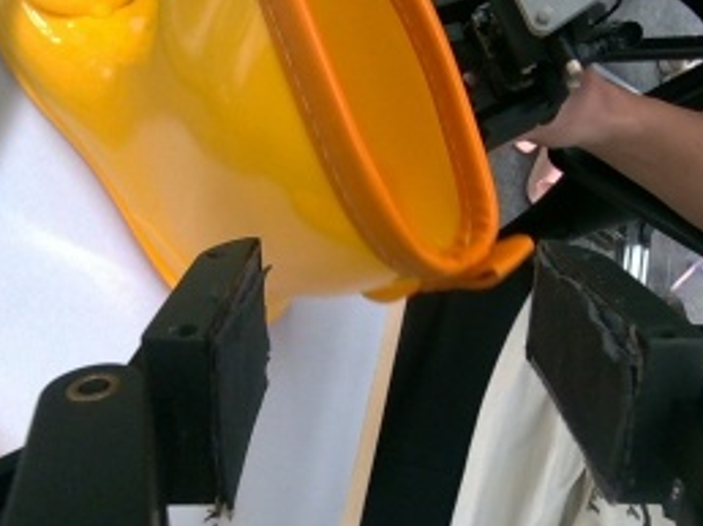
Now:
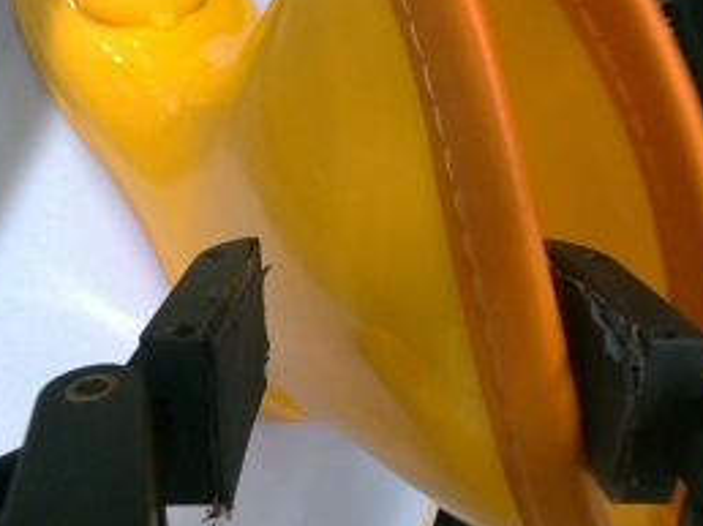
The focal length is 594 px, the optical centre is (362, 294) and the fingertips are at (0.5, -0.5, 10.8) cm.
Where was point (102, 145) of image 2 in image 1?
[61, 116]
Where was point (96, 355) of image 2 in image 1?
[70, 286]
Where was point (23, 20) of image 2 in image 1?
out of view
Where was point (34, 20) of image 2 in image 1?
[0, 23]
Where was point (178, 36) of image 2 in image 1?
[113, 23]
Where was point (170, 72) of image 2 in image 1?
[110, 50]
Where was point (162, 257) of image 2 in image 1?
[119, 207]
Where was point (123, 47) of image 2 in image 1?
[71, 33]
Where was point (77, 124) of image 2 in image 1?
[40, 102]
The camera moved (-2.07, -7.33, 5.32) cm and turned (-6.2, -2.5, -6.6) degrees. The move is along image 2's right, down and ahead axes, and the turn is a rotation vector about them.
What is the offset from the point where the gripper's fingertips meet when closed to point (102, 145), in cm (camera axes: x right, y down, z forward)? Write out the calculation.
In image 1: (61, 116)
Lens distortion: small
Corrected for the turn = (61, 116) rotated by (6.2, 2.5, 6.6) degrees = (107, 15)
Disparity in y = 15 - 145 = -130 px
Pixels from centre = 15 - 294 = -279 px
Depth = (focal length * move down - pixels from centre * move ahead) / disparity = (594 * (-7.33) - (-279) * 5.32) / (-130) = (-4354.02 - (-1484.28)) / (-130) = -2869.74 / (-130) = 22.1 cm
Right of the camera = (x - centre x) * depth / focal length = (102 - 362) * 22.1 / 594 = -9.7 cm
Down from the camera = (y - centre y) * depth / focal length = (145 - 294) * 22.1 / 594 = -5.5 cm
From the fingertips = (right, down, depth) - fingertips = (-9.7, -5.5, 22.1) - (0.5, -0.5, 10.8) = (-10.2, -5.0, 11.3) cm
Is that point where the fingertips would close? no
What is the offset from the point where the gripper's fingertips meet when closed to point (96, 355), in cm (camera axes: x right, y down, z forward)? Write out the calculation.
In image 1: (70, 286)
Lens distortion: small
Corrected for the turn = (70, 286) rotated by (6.2, 2.5, 6.6) degrees = (105, 190)
Disparity in y = 190 - 355 = -165 px
Pixels from centre = 190 - 294 = -104 px
Depth = (focal length * move down - pixels from centre * move ahead) / disparity = (594 * (-7.33) - (-104) * 5.32) / (-165) = (-4354.02 - (-553.28)) / (-165) = -3800.74 / (-165) = 23.0 cm
Right of the camera = (x - centre x) * depth / focal length = (96 - 362) * 23.0 / 594 = -10.3 cm
Down from the camera = (y - centre y) * depth / focal length = (355 - 294) * 23.0 / 594 = 2.4 cm
From the fingertips = (right, down, depth) - fingertips = (-10.3, 2.4, 23.0) - (0.5, -0.5, 10.8) = (-10.8, 2.9, 12.2) cm
Is that point where the fingertips would close? no
